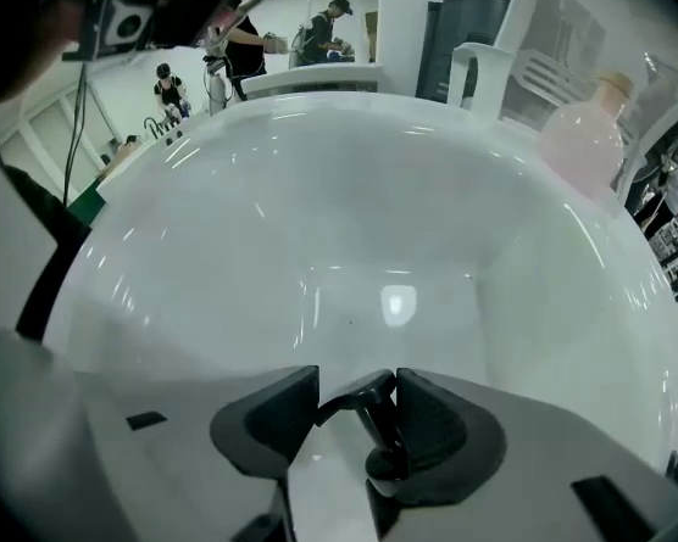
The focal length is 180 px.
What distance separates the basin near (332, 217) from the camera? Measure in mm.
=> Approximately 159 mm
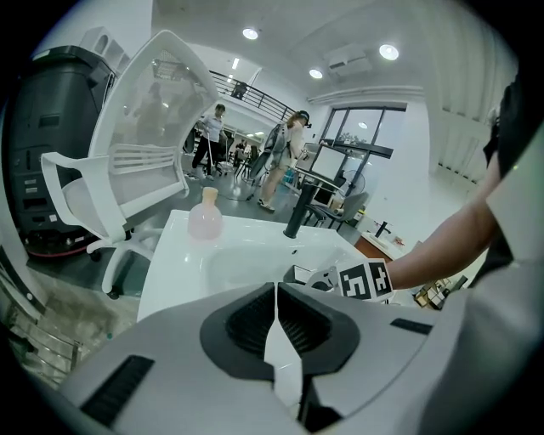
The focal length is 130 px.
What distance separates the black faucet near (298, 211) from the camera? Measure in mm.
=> Approximately 396 mm
